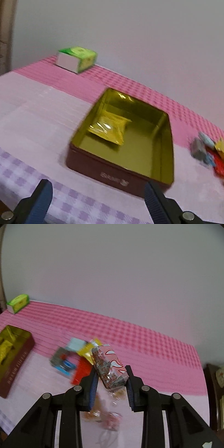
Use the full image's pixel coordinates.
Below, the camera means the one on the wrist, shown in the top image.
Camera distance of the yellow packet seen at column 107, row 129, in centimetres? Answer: 34.2
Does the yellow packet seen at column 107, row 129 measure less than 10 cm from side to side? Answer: Yes.
